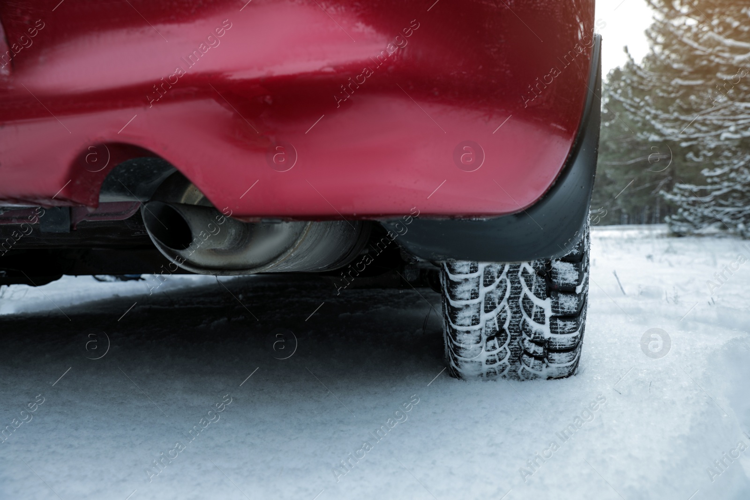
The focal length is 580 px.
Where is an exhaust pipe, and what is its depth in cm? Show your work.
Position in the image: (249, 241)
Edge pixels: (148, 230), (362, 248)
Apparent span = sqrt((362 - 148)**2 + (248 - 230)**2) = 215 px
Real span ~ 27.6 cm
Distance from the camera = focal length * real span / apparent span = 580 * 27.6 / 215 = 74.5 cm
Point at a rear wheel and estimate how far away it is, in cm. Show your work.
Position in the image: (515, 316)
Edge pixels: (445, 336), (586, 297)
Apparent span = sqrt((586 - 445)**2 + (336 - 297)**2) = 146 px
Real span ~ 23.0 cm
Distance from the camera = focal length * real span / apparent span = 580 * 23.0 / 146 = 91.4 cm
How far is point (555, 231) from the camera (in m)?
0.652
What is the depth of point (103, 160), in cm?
64.8
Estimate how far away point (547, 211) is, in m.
0.636
